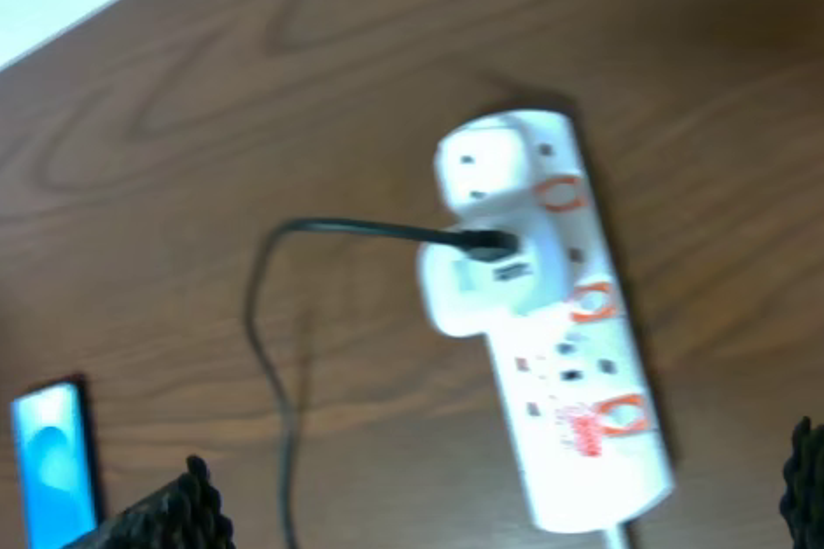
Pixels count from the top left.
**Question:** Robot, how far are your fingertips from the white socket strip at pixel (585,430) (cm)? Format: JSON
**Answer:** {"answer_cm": 17.9}

